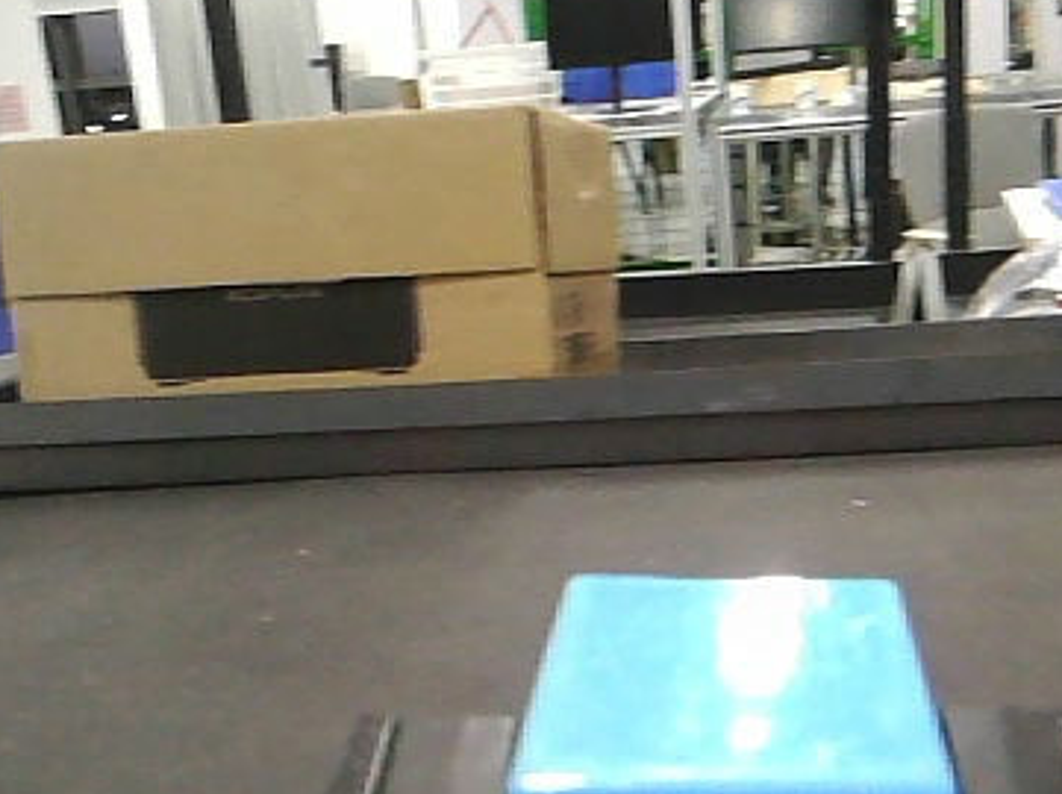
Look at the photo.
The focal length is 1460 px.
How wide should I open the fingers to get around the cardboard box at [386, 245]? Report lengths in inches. 8.3 inches
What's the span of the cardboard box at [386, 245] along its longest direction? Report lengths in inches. 19.5 inches
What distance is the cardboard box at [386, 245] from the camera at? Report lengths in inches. 44.8 inches
